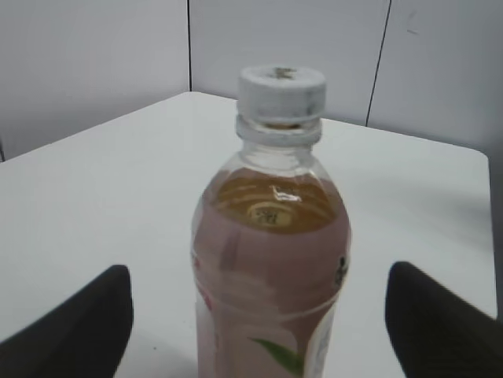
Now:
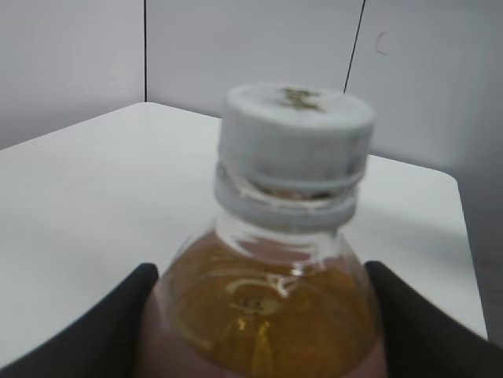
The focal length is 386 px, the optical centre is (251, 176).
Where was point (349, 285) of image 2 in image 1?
on the gripper
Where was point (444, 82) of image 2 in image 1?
[475, 60]
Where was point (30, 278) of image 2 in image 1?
[103, 234]
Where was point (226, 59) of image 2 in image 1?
[263, 47]
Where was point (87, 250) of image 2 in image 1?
[146, 213]
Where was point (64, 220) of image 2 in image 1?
[126, 190]
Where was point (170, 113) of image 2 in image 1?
[212, 101]
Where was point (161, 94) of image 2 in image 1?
[204, 83]
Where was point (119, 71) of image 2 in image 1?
[166, 63]
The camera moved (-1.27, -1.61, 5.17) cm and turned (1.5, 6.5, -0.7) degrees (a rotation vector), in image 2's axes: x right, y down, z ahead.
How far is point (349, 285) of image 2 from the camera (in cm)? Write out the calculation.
In image 1: it moves with the camera, so can't triangulate
Depth by eye ≈ 10.4 cm
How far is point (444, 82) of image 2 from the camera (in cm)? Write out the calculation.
In image 1: (475, 60)
Lens distortion: small
Without the rotation = (475, 60) rotated by (-1.5, -6.5, 0.7) degrees = (420, 79)
Shift in x = 420 − 444 = -24 px
Pixels from centre = 420 − 251 = 169 px
Depth = (focal length × move right − pixels from centre × move ahead) / shift = (386 × (-1.27) − 169 × 5.17) / (-24) = (-490.22 − 873.73) / (-24) = -1363.95 / (-24) = 56.8 cm
